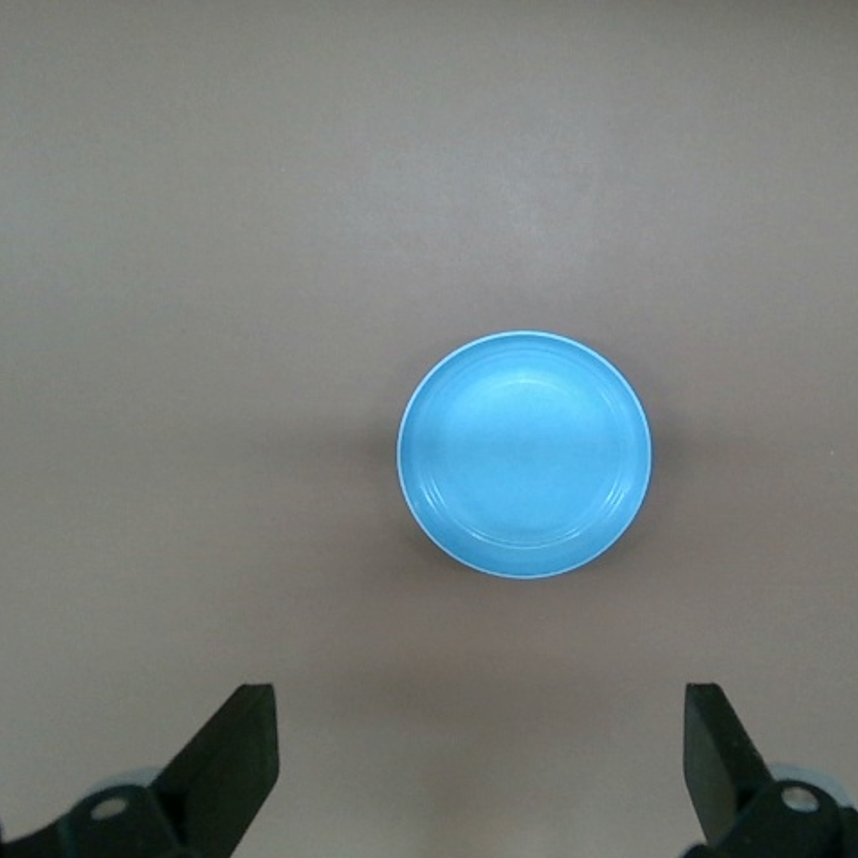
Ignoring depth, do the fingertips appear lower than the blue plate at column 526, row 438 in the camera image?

Yep.

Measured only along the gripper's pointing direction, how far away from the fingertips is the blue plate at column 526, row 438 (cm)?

39.8 cm more.

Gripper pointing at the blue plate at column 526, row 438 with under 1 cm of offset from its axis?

Nope

